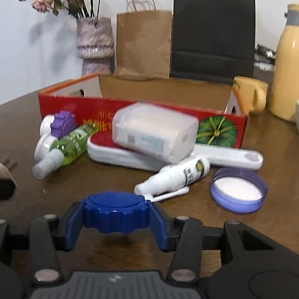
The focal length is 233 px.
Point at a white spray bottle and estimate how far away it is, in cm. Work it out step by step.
Pixel: (175, 174)
Edges: (167, 165), (179, 195)
Size in pixels = sqrt((179 - 167)^2 + (195 - 165)^2) = 32 px
Real size ≈ 3.4 cm
Distance from the camera = focal length * real size / size in pixels = 233 * 3.4 / 32 = 24.8 cm
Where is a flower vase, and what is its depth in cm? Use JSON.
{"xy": [95, 46], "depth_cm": 72.7}
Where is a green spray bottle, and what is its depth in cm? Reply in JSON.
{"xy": [69, 146], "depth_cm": 29.6}
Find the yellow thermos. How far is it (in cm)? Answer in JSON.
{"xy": [298, 68], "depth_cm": 40.6}
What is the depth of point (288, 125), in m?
0.440
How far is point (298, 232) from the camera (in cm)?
17.3
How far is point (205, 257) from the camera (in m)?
0.163
